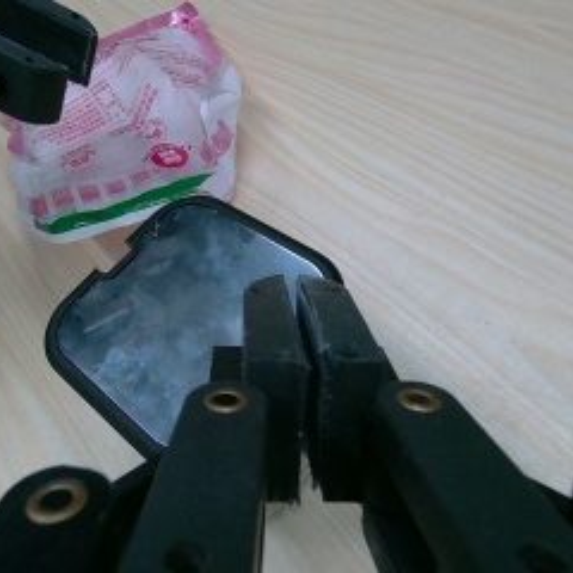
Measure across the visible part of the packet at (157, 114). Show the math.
Real span ≈ 14.2 cm
Edges: (10, 154), (240, 92)
Span in the image = √((240 − 10)² + (154 − 92)²) = 238 px
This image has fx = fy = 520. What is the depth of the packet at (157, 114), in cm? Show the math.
Distance = focal length × real span ÷ span in the image = 520 × 14.2 ÷ 238 = 31.0 cm
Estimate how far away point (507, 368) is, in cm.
20.7
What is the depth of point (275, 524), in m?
0.19
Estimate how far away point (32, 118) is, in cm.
17.3
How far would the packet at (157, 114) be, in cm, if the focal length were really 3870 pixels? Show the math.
Distance = focal length × real span ÷ span in the image = 3870 × 14.2 ÷ 238 = 230.9 cm
